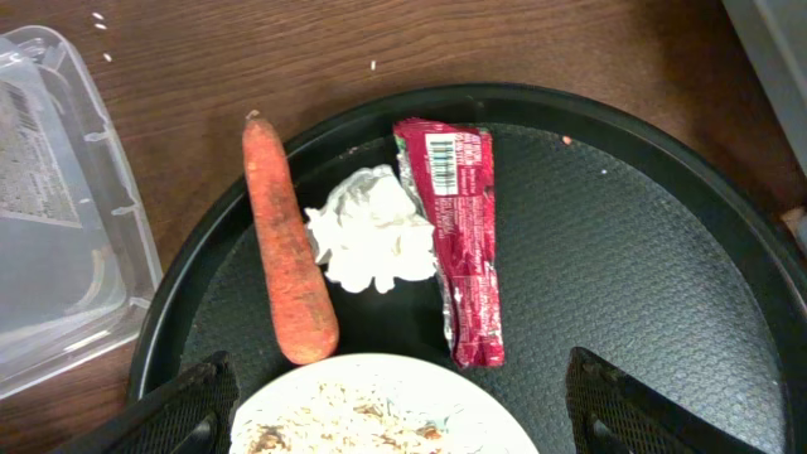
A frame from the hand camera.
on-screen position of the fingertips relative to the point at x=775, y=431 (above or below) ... Above.
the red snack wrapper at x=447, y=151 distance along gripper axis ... 14.6 centimetres.
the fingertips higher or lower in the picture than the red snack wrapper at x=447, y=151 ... Lower.
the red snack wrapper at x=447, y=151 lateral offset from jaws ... Right: 2.3 centimetres.
